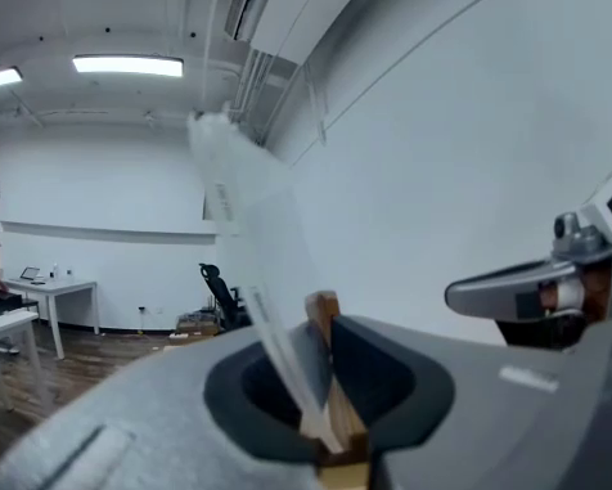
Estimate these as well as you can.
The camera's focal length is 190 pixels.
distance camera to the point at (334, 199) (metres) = 1.29
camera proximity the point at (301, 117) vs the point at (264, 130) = point at (301, 117)
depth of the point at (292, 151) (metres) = 1.92
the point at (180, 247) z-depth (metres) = 2.44
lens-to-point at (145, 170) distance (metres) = 2.13
